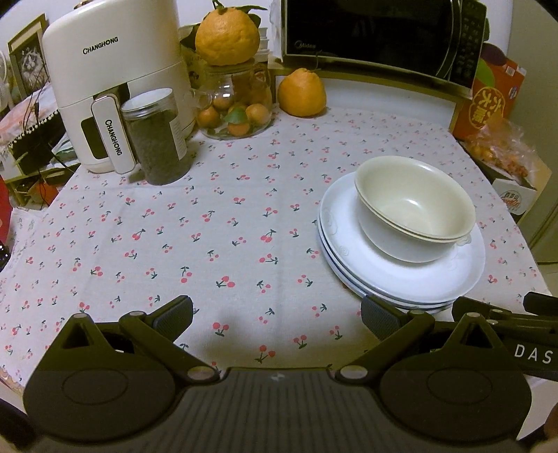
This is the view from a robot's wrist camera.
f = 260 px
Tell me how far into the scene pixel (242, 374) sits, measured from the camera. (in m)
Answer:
Roughly 0.058 meters
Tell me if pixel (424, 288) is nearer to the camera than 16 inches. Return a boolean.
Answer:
True
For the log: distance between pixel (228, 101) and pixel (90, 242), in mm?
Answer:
Roughly 302 millimeters
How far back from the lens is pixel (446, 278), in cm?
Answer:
Roughly 19.9 centimeters
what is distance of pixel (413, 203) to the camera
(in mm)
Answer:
Roughly 238 millimeters
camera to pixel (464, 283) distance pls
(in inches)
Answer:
Roughly 7.0 inches
